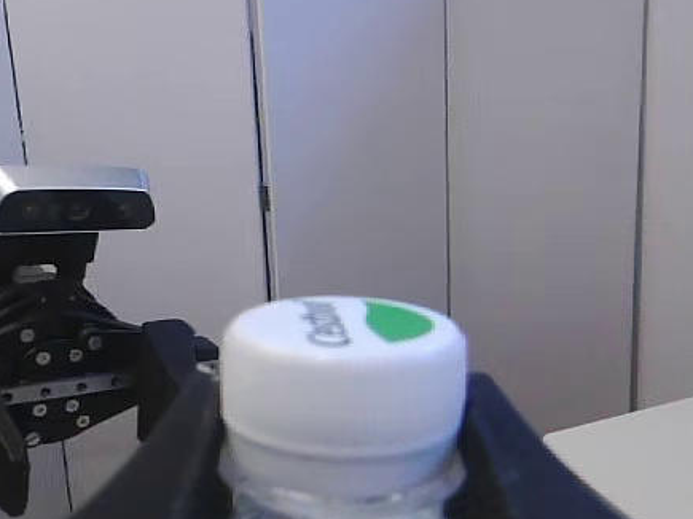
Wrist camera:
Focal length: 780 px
the white cap at <343, 401>_width: 30 millimeters
